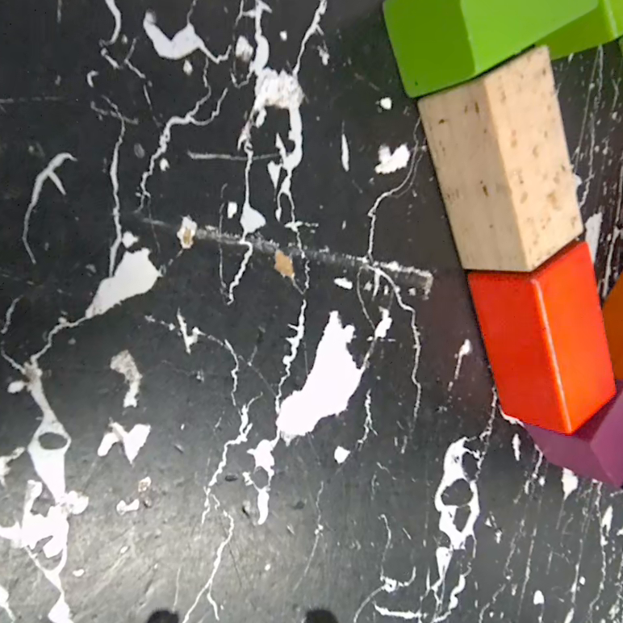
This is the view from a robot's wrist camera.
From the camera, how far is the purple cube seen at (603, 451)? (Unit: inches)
around 8.0 inches
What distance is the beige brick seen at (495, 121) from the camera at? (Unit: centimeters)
around 16.1 centimeters
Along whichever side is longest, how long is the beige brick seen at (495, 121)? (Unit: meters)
around 0.059 meters
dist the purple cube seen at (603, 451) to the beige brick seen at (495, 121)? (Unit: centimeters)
around 12.5 centimeters
